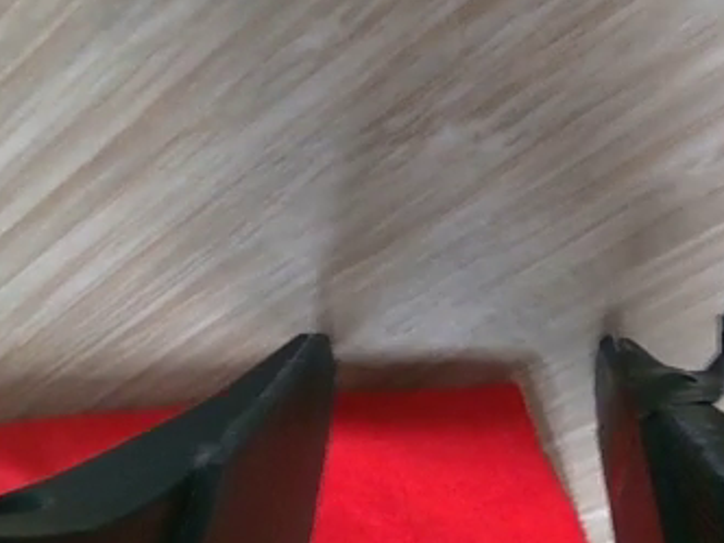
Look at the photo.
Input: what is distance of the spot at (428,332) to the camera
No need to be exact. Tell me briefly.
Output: Maybe 15 centimetres.
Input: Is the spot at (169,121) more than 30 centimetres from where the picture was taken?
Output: No.
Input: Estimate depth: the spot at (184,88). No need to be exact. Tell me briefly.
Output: Maybe 14 centimetres.
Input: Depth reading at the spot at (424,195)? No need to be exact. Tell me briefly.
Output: The camera is 14 centimetres from the spot at (424,195).
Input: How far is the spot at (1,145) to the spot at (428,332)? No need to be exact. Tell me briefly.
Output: Roughly 8 centimetres.
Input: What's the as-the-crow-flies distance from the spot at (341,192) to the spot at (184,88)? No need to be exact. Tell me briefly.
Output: Just about 3 centimetres.
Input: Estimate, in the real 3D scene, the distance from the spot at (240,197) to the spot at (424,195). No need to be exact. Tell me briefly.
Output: Somewhere around 3 centimetres.
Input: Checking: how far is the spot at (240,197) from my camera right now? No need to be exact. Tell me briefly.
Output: That's 14 centimetres.
